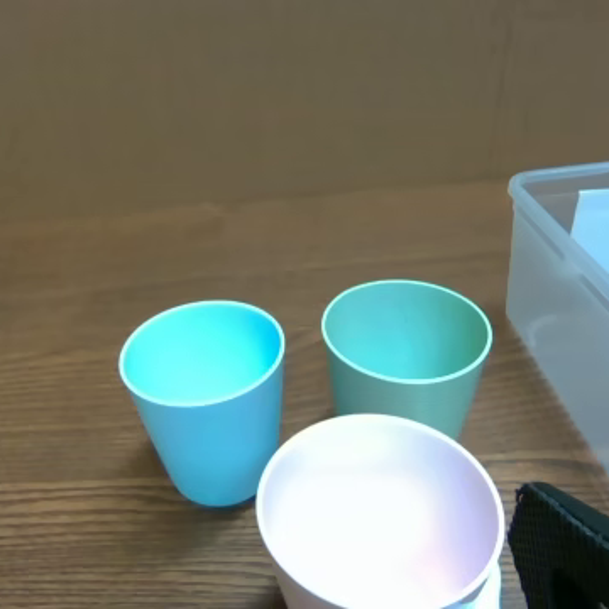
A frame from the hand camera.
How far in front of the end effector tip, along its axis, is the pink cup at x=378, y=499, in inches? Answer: 3.6 in
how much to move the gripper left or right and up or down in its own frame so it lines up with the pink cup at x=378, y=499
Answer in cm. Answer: right: 5.3 cm and down: 9.4 cm
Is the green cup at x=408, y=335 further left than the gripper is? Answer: no
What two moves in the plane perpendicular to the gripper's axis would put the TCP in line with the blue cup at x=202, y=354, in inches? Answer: left: 0.9 in and down: 3.1 in
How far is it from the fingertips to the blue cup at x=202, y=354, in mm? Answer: 196 mm
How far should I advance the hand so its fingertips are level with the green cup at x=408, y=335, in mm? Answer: 187 mm
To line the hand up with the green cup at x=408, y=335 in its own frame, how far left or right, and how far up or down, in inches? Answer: right: 3.4 in and down: 2.8 in
